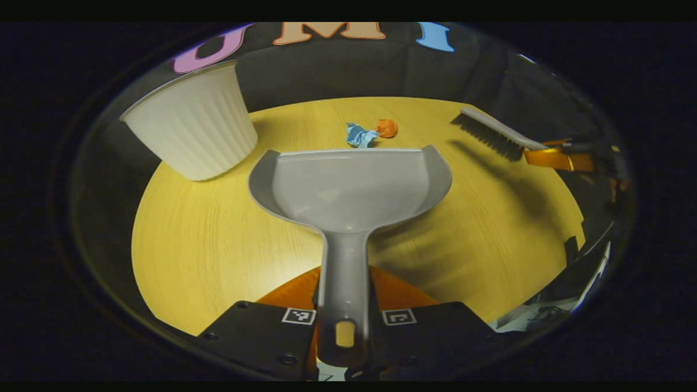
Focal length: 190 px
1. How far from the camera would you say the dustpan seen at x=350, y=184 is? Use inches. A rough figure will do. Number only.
8
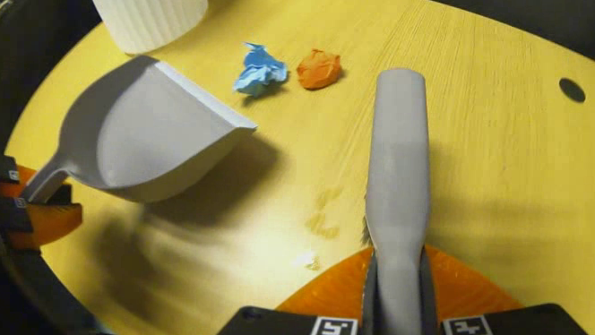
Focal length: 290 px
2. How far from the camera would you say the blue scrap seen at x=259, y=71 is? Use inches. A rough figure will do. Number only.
14
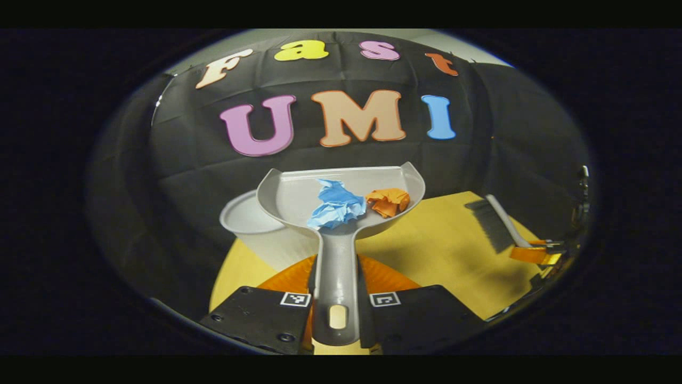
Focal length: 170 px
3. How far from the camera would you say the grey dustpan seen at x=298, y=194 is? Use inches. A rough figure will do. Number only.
9
